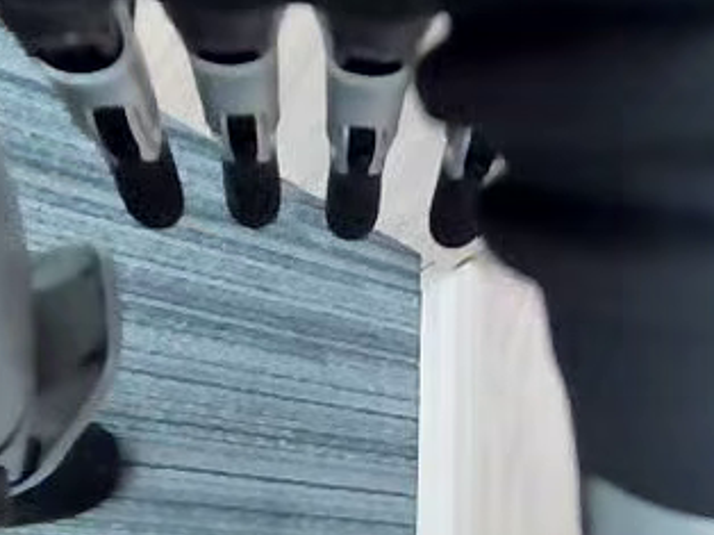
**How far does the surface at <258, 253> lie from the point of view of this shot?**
0.523 m

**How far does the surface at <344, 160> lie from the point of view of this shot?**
0.144 m

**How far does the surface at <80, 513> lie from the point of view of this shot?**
0.397 m

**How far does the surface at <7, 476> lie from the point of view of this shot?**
0.125 m

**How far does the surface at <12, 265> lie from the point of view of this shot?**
0.106 m

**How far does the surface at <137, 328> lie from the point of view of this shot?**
0.458 m

